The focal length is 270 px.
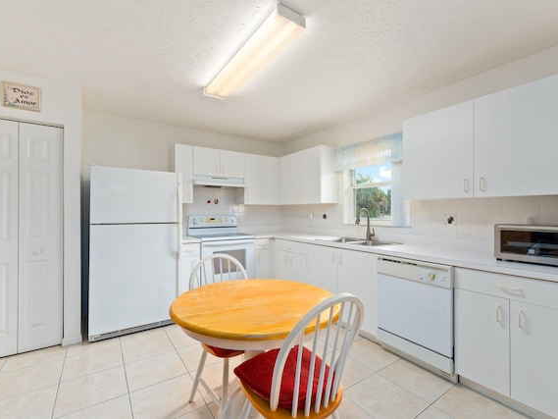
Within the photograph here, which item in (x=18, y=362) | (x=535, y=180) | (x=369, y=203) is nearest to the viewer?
(x=535, y=180)

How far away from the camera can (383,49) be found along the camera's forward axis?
6.46 feet

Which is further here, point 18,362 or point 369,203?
point 369,203

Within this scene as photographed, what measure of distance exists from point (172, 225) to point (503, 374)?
117 inches

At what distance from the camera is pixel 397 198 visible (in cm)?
302

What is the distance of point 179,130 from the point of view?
12.4 feet

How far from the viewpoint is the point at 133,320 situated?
2732mm

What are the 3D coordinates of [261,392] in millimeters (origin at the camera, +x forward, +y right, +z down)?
(1125, -73, 756)

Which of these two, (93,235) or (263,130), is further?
(263,130)

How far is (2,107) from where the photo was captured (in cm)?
223

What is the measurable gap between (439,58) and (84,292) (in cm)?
405

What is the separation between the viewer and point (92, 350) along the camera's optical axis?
7.90 ft

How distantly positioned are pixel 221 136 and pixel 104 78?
1.86m

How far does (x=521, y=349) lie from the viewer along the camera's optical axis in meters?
1.65

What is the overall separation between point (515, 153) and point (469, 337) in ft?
4.24

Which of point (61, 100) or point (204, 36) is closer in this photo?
point (204, 36)

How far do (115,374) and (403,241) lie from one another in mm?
2850

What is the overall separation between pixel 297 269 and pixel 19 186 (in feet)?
9.35

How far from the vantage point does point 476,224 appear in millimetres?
2340

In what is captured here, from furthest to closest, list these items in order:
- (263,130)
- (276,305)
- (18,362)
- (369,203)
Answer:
(263,130) → (369,203) → (18,362) → (276,305)

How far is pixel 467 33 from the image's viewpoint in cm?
179

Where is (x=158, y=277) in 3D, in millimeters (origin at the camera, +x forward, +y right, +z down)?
(2865, -1280, 718)

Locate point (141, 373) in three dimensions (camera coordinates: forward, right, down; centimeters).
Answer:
(208, -106, 126)
